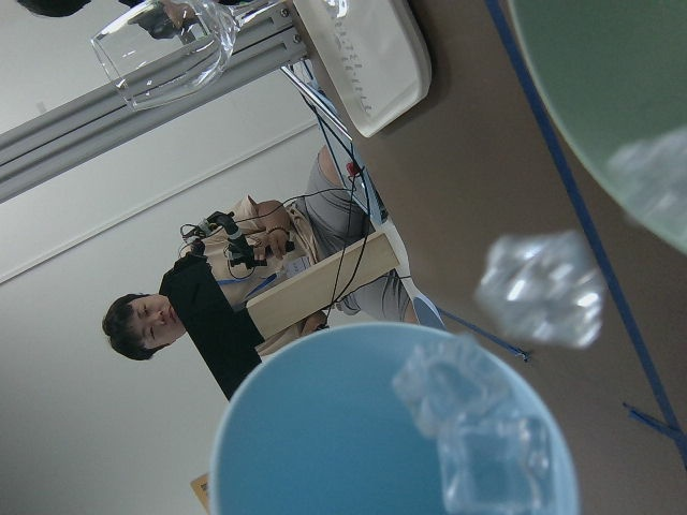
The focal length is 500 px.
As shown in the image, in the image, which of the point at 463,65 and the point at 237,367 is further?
the point at 237,367

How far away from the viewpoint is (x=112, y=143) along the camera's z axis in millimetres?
578

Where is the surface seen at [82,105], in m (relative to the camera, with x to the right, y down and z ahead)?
(-0.287, -0.170, 0.546)

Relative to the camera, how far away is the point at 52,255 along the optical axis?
235.5cm

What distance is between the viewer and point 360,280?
1.258 metres

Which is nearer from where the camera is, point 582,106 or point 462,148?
point 582,106

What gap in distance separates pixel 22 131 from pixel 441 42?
46.6 centimetres

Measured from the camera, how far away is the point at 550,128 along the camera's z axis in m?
0.252

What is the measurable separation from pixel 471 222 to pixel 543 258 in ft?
0.297

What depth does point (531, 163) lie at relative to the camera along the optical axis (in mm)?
283

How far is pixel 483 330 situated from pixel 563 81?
0.411 meters

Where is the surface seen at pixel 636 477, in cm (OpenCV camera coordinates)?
(21.2, 15.8, 36.1)

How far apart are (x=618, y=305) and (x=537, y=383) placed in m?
0.206

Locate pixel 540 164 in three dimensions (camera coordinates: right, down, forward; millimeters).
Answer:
(108, -53, 275)

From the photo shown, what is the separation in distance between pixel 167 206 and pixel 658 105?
2488mm

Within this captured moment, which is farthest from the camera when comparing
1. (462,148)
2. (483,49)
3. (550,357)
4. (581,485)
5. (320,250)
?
(320,250)

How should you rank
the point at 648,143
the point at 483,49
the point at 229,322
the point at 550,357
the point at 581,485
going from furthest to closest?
1. the point at 229,322
2. the point at 581,485
3. the point at 550,357
4. the point at 483,49
5. the point at 648,143

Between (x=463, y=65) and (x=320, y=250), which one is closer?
(x=463, y=65)

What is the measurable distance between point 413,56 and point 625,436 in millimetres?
294

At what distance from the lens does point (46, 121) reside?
539 millimetres

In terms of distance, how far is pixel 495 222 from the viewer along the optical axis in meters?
0.366

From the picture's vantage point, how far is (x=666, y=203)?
0.130 metres

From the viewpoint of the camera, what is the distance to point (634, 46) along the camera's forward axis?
5.39 inches
